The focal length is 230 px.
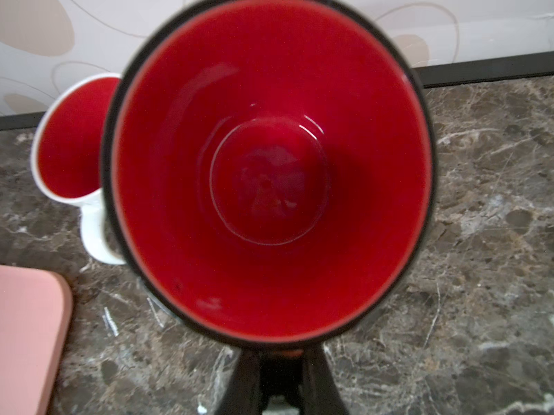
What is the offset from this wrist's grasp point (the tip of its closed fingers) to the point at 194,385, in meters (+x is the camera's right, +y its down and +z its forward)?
(-0.063, 0.077, 0.083)

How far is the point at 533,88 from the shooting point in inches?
7.08

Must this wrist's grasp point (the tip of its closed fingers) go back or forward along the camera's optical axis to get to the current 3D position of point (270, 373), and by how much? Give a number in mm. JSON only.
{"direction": "back", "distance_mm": 26}

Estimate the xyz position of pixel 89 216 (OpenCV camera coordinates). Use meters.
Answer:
(-0.117, 0.005, 0.148)

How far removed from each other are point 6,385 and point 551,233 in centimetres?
44.1

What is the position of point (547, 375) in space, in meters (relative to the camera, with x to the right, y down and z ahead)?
(0.166, 0.096, 0.139)

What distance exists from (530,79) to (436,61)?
0.234ft

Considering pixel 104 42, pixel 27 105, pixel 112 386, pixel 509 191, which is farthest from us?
pixel 27 105

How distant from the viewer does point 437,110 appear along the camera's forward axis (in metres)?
0.191

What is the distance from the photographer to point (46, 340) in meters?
0.207

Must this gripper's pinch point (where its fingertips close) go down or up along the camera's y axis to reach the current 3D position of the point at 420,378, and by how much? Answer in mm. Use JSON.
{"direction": "down", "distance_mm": 56}

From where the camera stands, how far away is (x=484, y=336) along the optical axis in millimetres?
150

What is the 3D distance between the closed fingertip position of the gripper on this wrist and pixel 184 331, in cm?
12.9

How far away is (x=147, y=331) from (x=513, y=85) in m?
0.353

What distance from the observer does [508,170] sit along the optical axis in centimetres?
17.0

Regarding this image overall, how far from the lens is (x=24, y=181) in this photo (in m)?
0.263

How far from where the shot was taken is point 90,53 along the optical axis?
235 mm

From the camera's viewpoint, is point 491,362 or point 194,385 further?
point 194,385

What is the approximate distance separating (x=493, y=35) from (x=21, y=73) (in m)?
0.473

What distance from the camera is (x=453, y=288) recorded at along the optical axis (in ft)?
0.523

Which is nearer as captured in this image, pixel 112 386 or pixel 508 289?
pixel 508 289

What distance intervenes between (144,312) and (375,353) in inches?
7.24

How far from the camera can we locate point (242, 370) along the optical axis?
0.067 meters

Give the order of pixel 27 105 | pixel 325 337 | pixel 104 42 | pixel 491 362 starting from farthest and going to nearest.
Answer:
pixel 27 105, pixel 104 42, pixel 491 362, pixel 325 337

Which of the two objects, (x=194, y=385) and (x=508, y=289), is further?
(x=194, y=385)

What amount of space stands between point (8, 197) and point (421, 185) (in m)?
0.389

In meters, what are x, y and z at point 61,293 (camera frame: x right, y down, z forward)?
(-0.183, 0.068, 0.202)
